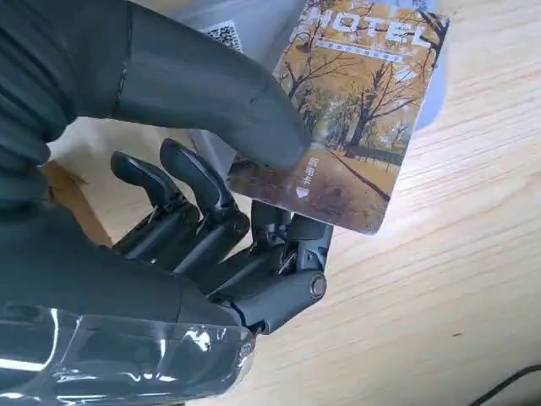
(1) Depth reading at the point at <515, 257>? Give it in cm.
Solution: 25.1
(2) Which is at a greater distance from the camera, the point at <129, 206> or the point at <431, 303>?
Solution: point at <431, 303>
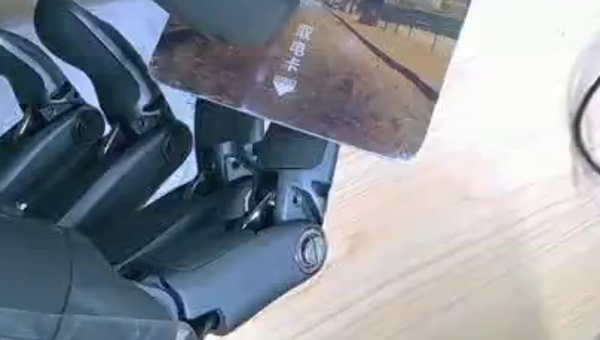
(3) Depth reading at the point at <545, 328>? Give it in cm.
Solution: 44.4
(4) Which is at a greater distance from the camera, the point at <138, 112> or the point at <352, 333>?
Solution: point at <352, 333>
